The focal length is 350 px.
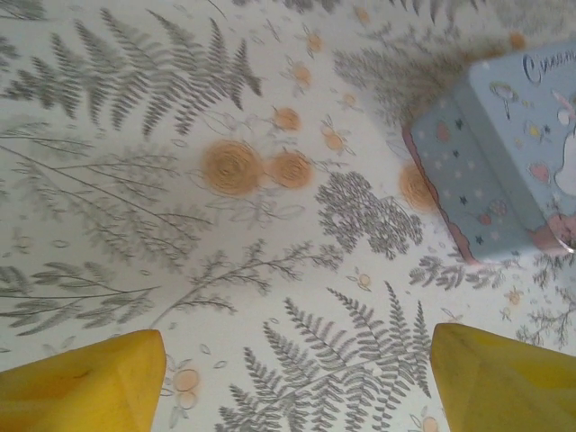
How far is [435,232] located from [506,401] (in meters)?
0.215

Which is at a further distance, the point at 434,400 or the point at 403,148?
the point at 403,148

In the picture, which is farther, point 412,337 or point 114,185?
point 412,337

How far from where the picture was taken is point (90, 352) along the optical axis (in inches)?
3.09

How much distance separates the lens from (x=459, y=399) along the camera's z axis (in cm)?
8.0

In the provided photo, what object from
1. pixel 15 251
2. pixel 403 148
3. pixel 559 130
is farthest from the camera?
pixel 403 148

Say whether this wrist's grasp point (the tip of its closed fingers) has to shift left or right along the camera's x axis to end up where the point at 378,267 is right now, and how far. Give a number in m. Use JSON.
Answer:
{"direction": "right", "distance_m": 0.059}

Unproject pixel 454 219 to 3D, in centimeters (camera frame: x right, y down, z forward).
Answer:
(12.2, 0.2, 26.1)

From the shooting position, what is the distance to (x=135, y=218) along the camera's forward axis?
206 mm

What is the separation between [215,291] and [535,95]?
0.237 m

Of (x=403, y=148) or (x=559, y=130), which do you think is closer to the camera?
(x=559, y=130)

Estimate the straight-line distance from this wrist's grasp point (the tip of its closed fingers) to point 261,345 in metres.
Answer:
0.121

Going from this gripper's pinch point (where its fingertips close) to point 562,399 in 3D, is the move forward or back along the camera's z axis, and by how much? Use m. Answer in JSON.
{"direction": "back", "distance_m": 0.035}

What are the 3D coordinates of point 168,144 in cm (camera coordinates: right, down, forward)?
(-7.8, -4.6, 22.4)

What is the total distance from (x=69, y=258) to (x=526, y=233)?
265 mm

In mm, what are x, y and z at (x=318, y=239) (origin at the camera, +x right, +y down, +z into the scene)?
(18, 16, 235)

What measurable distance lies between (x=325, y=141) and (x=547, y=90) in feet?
0.494

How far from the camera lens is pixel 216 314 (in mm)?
204

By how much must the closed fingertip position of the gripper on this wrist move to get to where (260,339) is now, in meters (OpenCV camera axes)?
(-0.020, 0.038, 0.113)

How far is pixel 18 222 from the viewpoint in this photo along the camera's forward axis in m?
0.188

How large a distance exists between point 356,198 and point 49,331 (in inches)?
7.90

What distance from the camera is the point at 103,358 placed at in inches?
2.96

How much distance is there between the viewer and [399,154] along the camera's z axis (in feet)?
0.905

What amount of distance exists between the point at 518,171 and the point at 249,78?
0.187 m

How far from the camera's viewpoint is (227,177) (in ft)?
0.751

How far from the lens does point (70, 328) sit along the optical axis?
18.1 cm

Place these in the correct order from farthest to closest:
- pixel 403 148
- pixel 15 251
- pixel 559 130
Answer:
pixel 403 148
pixel 559 130
pixel 15 251
